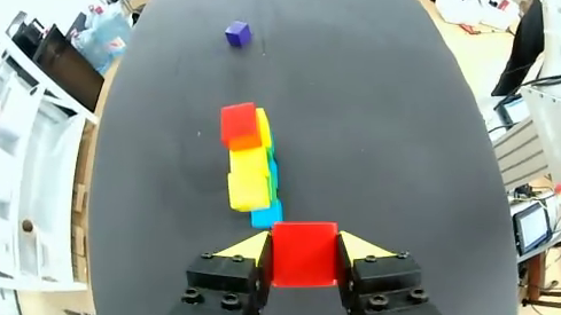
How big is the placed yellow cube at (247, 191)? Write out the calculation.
True size ~ 3.4 cm
Edges: (246, 173), (250, 211)
Size in the image = sqrt((250 - 246)**2 + (211 - 173)**2) = 38 px
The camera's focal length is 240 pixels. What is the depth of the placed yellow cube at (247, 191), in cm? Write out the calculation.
Distance = focal length * true size / size in the image = 240 * 3.4 / 38 = 21.5 cm
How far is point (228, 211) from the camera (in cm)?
28.4
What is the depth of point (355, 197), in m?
0.284
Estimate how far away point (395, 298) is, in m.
0.063
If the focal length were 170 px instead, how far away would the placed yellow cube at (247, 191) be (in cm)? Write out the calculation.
Distance = focal length * true size / size in the image = 170 * 3.4 / 38 = 15.2 cm
